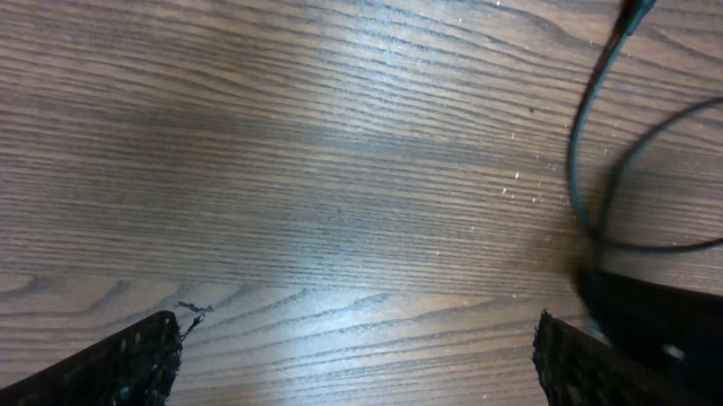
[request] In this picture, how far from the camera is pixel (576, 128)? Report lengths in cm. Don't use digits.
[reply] twenty centimetres
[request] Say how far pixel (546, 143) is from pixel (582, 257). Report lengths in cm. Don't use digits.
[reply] eight centimetres
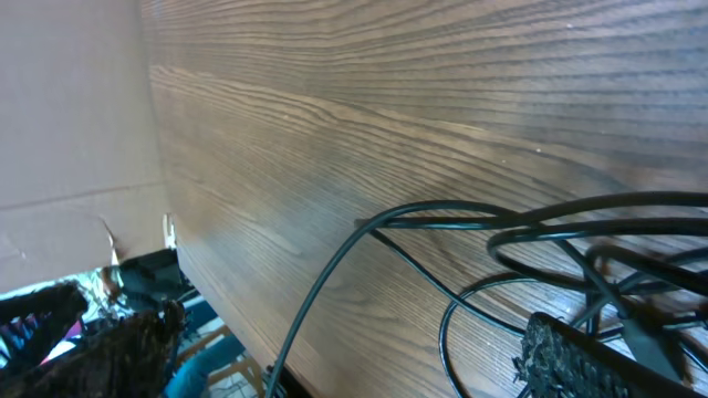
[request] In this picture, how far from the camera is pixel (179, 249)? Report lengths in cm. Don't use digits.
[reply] seventy-six centimetres
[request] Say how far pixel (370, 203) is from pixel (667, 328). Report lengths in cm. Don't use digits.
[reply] nineteen centimetres
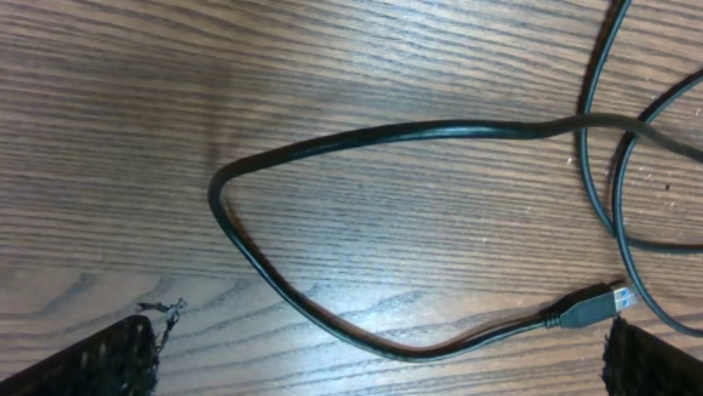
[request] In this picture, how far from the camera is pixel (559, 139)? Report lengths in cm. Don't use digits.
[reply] nineteen centimetres
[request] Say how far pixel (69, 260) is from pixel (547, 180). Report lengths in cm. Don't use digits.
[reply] twenty-one centimetres
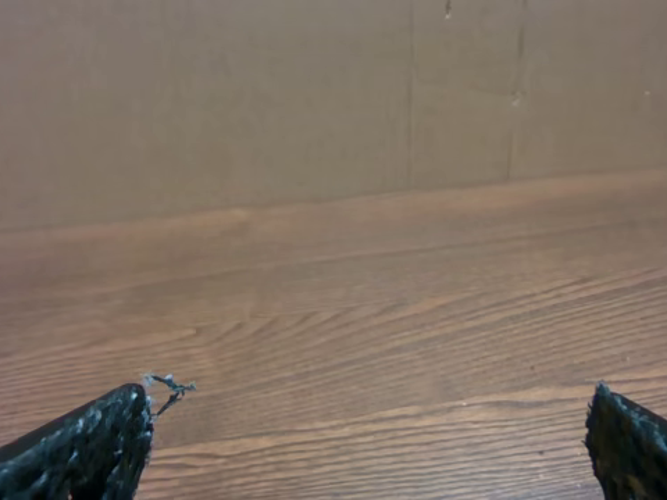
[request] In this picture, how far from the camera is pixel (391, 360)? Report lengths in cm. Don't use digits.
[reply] thirty-five centimetres
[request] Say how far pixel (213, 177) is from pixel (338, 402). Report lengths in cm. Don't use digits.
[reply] thirty-nine centimetres
